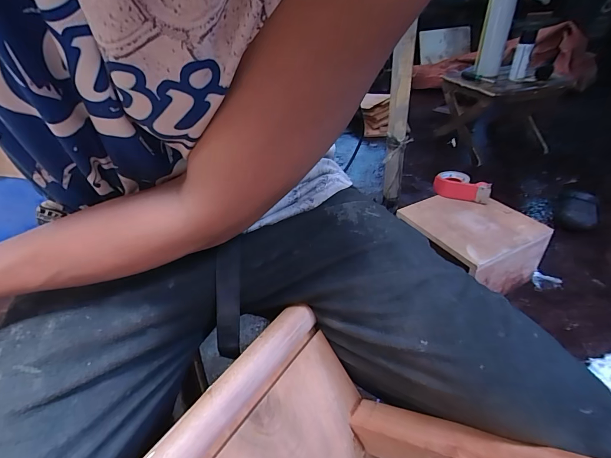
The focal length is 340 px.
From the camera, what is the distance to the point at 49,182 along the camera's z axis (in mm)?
308

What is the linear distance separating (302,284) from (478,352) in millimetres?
172

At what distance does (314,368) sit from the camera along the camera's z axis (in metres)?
0.36

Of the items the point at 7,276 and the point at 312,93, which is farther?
the point at 7,276

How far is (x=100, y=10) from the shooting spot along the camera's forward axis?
0.16m

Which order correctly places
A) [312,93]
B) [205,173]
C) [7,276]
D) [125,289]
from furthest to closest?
1. [125,289]
2. [7,276]
3. [205,173]
4. [312,93]

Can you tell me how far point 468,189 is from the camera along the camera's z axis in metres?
1.14

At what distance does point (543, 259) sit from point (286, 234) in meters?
1.09

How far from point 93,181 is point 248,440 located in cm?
26.4

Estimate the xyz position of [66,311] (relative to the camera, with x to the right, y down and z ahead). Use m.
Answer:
(-0.222, 0.077, 0.311)

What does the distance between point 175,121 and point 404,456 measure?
37.9 centimetres

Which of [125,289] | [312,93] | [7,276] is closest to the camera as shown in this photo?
[312,93]

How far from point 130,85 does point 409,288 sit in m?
0.28

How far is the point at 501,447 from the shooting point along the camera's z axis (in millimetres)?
272

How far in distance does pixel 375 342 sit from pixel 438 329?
0.203ft

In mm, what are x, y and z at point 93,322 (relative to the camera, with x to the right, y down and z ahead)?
(-194, 86, 307)

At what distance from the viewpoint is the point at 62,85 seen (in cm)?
22.8

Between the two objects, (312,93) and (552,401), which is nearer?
(312,93)

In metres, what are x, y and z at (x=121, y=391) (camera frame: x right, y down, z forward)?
(-0.170, 0.151, 0.311)

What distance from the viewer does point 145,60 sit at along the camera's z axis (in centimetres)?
18.7

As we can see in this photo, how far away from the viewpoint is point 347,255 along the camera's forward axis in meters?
0.36

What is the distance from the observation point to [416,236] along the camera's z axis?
0.41 m
